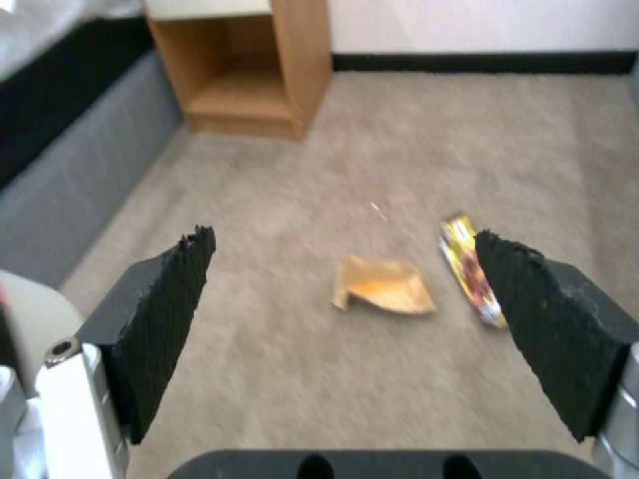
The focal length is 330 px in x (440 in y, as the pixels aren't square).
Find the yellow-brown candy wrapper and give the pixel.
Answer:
(472,269)

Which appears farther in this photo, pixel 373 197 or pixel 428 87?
pixel 428 87

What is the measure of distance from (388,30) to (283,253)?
0.658 metres

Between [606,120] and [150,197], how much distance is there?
3.912 ft

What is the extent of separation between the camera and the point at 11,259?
688 mm

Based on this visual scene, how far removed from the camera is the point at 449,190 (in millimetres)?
748

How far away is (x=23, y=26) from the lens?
63.6cm

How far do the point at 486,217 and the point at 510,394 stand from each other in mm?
294

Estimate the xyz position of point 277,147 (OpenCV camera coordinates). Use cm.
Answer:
(-12.6, -20.6, 95.1)

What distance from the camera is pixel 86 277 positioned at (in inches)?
31.05

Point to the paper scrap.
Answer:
(385,286)

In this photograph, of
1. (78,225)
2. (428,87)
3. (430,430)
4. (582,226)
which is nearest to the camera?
(430,430)

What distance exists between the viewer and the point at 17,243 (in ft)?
2.277

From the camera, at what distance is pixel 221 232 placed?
2.595 ft

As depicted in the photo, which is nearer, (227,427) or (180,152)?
(227,427)

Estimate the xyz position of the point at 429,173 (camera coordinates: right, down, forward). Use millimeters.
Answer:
(266, -124, 788)

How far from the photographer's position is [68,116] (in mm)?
800

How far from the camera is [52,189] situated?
2.444 ft

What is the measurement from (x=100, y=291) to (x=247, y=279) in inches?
14.26
